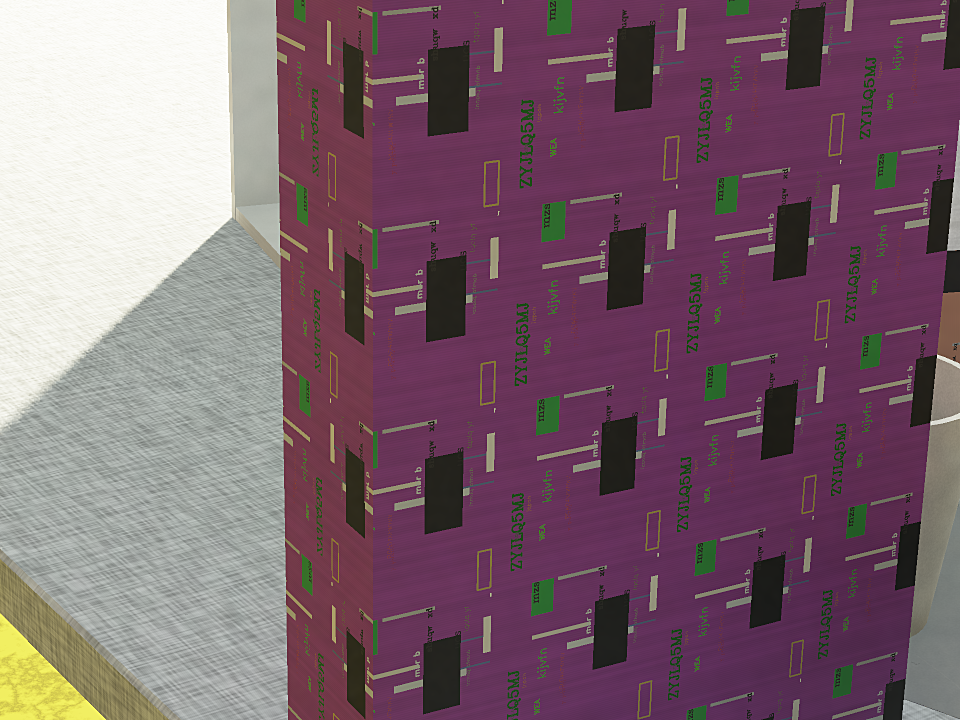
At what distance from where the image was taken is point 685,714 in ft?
2.265

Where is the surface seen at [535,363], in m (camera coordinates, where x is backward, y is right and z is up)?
(-0.619, 0.015, -0.001)

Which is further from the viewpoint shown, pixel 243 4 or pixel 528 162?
pixel 243 4

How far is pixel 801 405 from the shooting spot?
0.672 meters

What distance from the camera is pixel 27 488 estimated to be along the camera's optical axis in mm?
926

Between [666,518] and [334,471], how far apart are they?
103 millimetres

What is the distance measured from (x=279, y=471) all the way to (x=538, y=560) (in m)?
0.321

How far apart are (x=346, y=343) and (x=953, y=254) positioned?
0.353m

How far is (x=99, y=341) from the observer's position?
1.088 meters

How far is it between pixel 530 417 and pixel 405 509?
4.4cm

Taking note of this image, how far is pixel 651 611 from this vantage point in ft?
2.197

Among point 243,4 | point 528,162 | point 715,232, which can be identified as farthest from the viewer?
point 243,4

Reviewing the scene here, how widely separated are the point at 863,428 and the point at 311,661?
184 millimetres

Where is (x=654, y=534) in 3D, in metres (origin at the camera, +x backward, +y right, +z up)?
(-0.660, 0.052, -0.052)

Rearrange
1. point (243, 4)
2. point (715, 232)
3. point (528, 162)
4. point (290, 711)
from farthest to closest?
point (243, 4)
point (290, 711)
point (715, 232)
point (528, 162)

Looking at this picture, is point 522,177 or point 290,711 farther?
point 290,711

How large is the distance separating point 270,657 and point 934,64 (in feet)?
1.040

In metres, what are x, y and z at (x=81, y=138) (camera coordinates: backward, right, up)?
(-1.431, -0.257, 0.143)

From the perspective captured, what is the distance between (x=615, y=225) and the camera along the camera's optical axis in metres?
0.616

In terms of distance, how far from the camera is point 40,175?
135.2cm

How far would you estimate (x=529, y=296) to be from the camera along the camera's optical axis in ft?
2.002

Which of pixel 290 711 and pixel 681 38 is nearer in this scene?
pixel 681 38

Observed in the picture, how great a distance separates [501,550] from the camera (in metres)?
0.634
